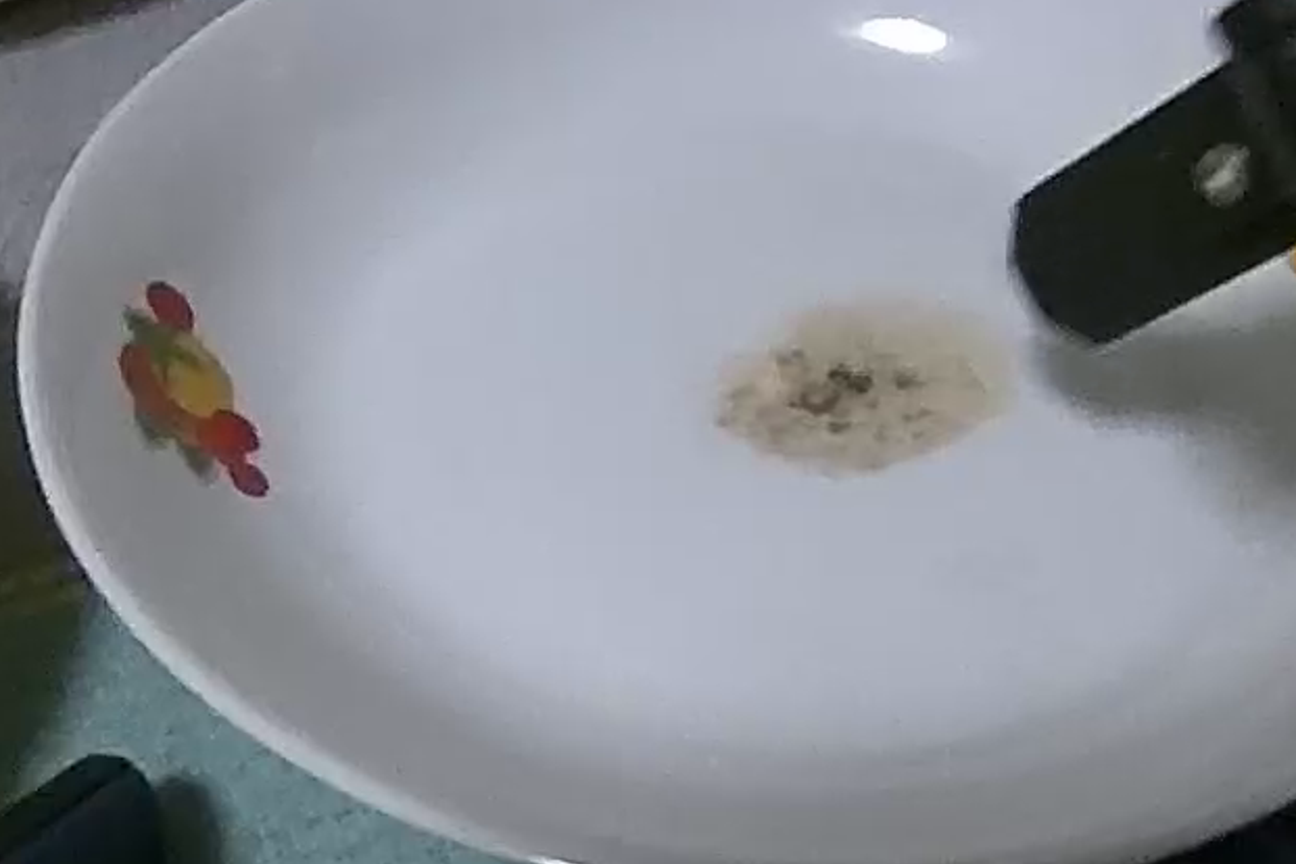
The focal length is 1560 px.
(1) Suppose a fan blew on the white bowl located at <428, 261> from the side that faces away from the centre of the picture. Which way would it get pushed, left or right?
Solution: right
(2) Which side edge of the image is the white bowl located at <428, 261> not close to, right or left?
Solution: right
